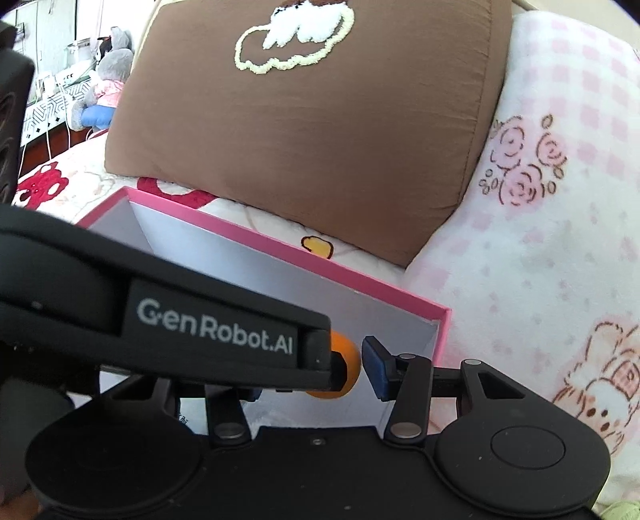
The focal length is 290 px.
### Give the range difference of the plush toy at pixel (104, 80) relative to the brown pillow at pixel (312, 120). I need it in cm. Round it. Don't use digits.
forty-four centimetres

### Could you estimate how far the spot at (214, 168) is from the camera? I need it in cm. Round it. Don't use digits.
thirty centimetres

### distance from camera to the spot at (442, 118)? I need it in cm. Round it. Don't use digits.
eighteen centimetres

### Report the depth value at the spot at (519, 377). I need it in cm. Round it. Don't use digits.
fifteen centimetres

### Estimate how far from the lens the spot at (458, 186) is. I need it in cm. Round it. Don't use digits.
twenty centimetres

